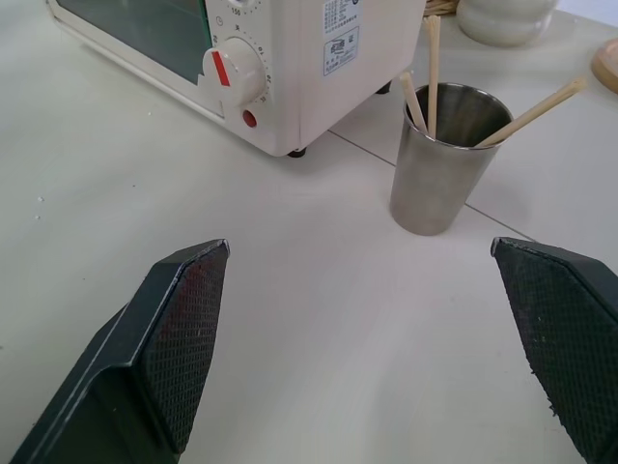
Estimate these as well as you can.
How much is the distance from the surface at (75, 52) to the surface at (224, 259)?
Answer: 43.2 centimeters.
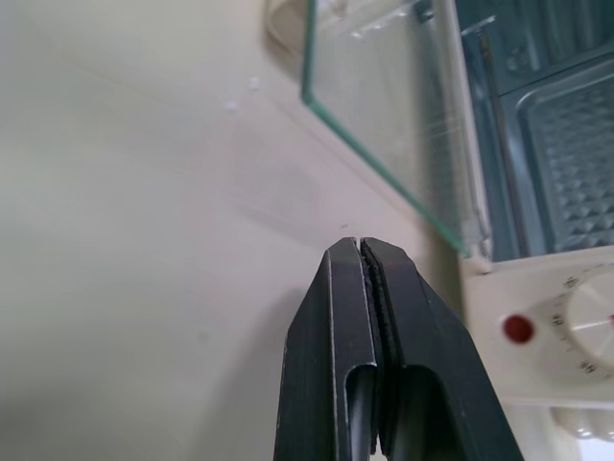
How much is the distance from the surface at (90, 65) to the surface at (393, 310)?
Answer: 8.8 centimeters.
